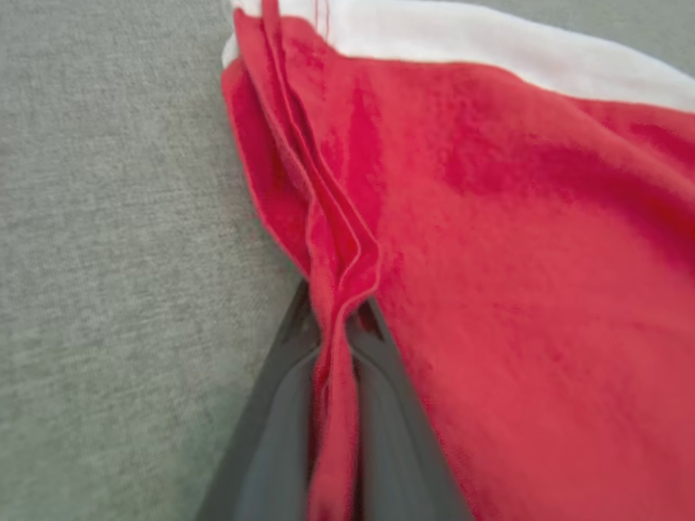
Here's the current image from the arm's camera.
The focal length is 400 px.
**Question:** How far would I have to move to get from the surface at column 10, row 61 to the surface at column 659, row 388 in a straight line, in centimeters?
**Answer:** 18.5cm.

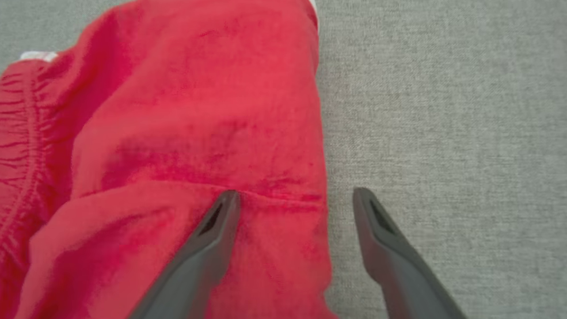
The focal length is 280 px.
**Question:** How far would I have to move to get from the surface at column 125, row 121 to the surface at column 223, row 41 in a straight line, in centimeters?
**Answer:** 4.5cm.

